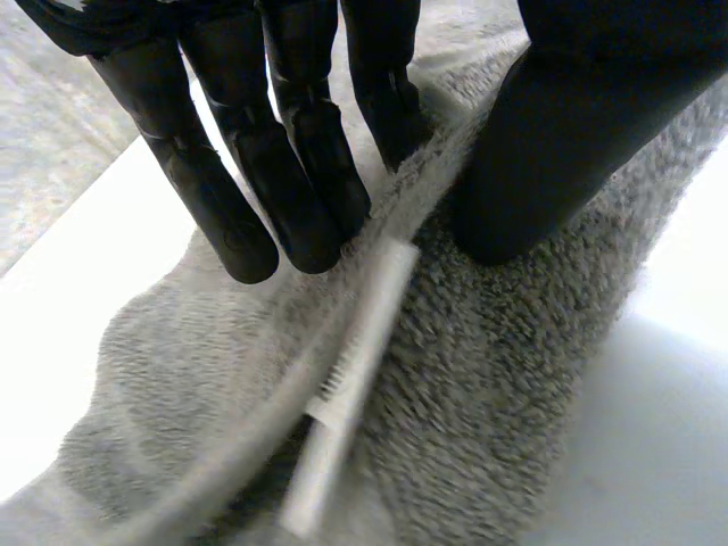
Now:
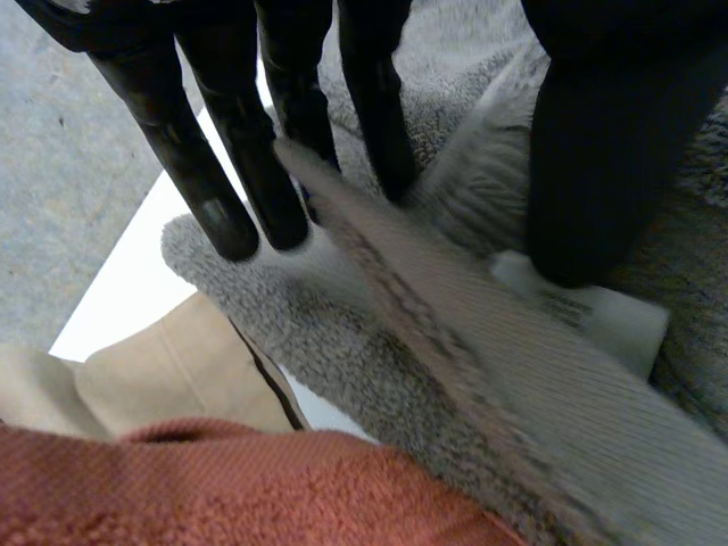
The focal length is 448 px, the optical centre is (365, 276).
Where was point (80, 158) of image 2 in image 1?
out of view
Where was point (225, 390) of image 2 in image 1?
out of view
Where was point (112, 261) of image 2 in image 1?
out of view
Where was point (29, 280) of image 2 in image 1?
out of view
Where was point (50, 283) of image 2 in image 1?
out of view
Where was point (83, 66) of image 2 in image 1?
out of view
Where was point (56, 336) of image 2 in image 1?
out of view
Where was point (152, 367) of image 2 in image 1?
out of view
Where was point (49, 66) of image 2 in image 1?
out of view
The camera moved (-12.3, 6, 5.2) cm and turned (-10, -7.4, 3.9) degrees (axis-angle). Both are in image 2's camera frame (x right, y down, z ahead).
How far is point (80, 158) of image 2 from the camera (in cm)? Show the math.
Match in image 1: out of view, so can't triangulate
Estimated depth: about 44.4 cm
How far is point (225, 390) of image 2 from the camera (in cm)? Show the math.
Match in image 1: out of view, so can't triangulate
Estimated depth: about 18.8 cm
